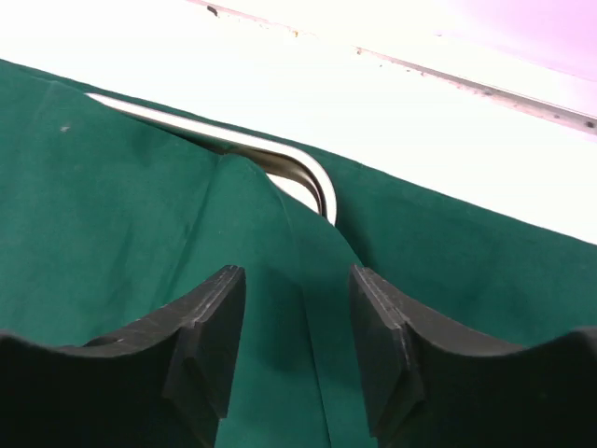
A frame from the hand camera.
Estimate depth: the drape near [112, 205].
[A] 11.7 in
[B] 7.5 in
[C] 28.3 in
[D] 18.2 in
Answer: B
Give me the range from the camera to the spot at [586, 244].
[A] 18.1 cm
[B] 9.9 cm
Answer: A
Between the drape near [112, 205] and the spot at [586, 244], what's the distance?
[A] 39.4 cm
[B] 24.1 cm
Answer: B
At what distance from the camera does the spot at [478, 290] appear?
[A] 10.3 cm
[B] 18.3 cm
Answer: B
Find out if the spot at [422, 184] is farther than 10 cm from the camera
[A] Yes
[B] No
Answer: A
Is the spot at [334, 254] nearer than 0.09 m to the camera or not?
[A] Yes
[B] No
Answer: B
